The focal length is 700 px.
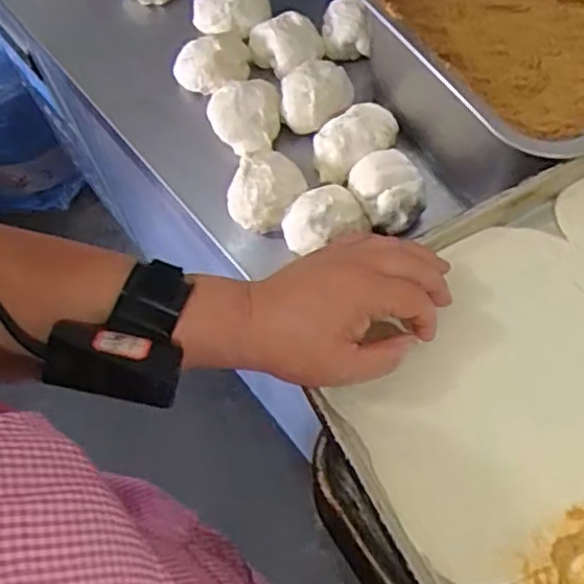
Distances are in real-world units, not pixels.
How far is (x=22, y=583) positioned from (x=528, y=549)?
28.1cm

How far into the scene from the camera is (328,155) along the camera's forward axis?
25.36 inches

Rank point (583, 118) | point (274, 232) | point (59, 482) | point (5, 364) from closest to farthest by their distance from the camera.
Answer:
1. point (59, 482)
2. point (5, 364)
3. point (583, 118)
4. point (274, 232)

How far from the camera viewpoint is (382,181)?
607mm

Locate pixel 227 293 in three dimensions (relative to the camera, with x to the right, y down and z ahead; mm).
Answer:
(-38, 0, 414)

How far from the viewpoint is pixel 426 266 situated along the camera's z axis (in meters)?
0.446

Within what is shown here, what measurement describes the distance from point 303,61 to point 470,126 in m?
0.183

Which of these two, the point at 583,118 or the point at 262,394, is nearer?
the point at 583,118

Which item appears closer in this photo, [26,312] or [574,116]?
[26,312]

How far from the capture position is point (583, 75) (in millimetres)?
573

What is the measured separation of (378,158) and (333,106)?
0.073 metres

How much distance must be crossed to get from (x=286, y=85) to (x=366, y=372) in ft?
1.135

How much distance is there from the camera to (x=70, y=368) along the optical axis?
0.364 m

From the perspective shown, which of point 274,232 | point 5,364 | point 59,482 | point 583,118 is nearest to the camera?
point 59,482

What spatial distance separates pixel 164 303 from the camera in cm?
40.2

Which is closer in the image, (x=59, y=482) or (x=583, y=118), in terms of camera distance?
(x=59, y=482)

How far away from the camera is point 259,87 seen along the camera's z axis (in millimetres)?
669

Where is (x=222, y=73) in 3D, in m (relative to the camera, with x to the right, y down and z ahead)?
(-0.068, -0.212, 0.667)

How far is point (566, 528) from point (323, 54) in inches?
19.42

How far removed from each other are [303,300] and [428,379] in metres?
0.111

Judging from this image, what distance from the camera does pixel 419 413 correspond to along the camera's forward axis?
1.467ft

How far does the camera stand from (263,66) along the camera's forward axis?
0.705 m

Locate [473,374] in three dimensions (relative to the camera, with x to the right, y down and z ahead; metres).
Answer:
(0.116, 0.053, 0.455)
